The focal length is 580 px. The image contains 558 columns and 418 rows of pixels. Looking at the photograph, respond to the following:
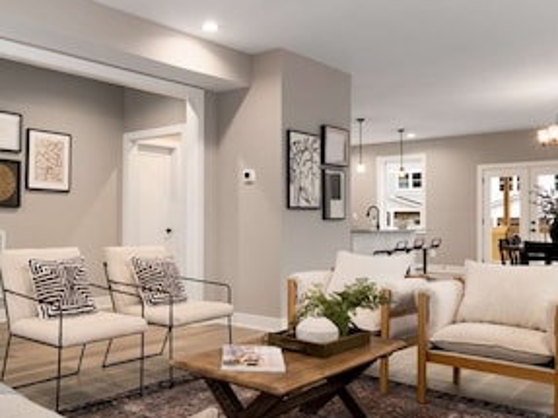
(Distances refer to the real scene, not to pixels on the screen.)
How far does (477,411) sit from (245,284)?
8.47 ft

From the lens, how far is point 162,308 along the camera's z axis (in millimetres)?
3856

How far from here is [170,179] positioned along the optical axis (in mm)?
7116

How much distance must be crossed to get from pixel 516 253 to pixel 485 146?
3.27m

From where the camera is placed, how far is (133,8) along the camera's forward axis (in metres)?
4.24

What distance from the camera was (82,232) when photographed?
618 centimetres

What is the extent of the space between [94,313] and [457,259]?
8984 mm

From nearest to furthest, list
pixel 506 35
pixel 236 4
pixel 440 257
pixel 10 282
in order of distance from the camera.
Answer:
pixel 10 282, pixel 236 4, pixel 506 35, pixel 440 257

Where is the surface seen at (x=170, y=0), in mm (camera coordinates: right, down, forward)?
(-806, -1519, 4129)

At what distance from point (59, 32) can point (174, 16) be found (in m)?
0.97

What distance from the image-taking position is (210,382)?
8.56 ft

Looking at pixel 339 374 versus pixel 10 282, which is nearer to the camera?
pixel 339 374

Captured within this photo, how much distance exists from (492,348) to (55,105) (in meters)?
4.67

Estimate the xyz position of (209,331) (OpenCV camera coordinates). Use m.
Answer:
(-0.67, 1.12, 5.37)

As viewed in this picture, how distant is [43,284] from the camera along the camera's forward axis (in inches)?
132

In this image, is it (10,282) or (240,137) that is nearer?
(10,282)

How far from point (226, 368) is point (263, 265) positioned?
2.94 m

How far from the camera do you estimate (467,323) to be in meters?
3.80

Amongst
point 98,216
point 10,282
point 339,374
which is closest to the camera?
point 339,374

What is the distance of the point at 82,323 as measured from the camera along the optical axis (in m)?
3.28

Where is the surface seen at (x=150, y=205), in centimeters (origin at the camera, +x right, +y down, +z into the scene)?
(-157, -5, 688)

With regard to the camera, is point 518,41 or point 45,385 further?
point 518,41

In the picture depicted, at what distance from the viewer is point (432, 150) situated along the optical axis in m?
11.8
